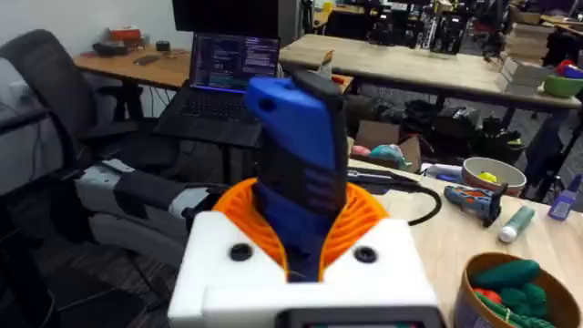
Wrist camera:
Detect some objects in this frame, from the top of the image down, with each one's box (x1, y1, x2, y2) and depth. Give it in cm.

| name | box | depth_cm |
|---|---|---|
| black office chair | [324, 11, 372, 40] | 362.2 |
| cardboard box | [109, 26, 141, 41] | 210.0 |
| black office chair | [0, 30, 179, 173] | 144.5 |
| black laptop | [154, 34, 280, 148] | 109.5 |
| black monitor | [189, 34, 280, 93] | 113.9 |
| cardboard box | [503, 57, 552, 83] | 187.7 |
| cardboard box | [496, 74, 537, 96] | 194.6 |
| green bowl | [544, 76, 583, 98] | 185.5 |
| cardboard box | [350, 120, 421, 172] | 117.0 |
| wooden bowl | [462, 157, 527, 196] | 89.5 |
| purple bottle | [547, 174, 582, 221] | 74.5 |
| green tube | [498, 206, 535, 243] | 70.9 |
| wooden bowl | [454, 252, 580, 328] | 44.5 |
| dark green vegetable | [470, 260, 540, 290] | 48.3 |
| dark green vegetable | [522, 283, 547, 305] | 46.6 |
| dark green vegetable | [500, 288, 527, 308] | 47.5 |

